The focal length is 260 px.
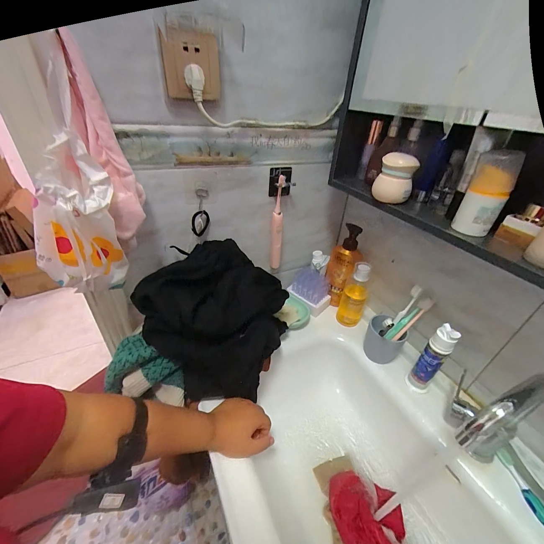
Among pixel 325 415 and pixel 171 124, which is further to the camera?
pixel 325 415

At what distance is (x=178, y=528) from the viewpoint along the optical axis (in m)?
0.930

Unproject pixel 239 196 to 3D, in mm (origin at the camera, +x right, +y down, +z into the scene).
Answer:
(-73, -174, 590)

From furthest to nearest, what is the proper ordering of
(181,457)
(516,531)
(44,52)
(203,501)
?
(203,501)
(181,457)
(516,531)
(44,52)

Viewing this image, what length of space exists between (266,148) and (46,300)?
1.987m

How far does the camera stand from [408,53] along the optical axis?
0.408 metres

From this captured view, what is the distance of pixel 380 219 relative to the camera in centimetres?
61.1

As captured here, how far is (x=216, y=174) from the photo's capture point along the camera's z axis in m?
0.541

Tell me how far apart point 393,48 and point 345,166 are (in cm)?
22.0

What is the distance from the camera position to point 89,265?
0.398 metres

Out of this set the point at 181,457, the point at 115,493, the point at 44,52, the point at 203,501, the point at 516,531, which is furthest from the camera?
the point at 203,501

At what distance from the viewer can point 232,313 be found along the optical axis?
469 mm

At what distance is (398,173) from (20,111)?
0.599 meters

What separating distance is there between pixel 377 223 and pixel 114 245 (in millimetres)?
556

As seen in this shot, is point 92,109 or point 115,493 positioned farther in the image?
point 92,109

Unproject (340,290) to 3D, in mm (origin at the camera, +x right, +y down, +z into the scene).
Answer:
(190, 51, 721)

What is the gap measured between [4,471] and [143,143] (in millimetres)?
469

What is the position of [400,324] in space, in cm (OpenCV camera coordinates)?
(28.6, 11.6, 57.4)

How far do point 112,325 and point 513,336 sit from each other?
31.63 inches

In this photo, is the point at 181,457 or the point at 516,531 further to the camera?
the point at 181,457

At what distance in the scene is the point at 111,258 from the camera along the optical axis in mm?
445

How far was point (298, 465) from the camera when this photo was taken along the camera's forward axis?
52.9 centimetres

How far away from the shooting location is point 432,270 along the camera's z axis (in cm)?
55.6
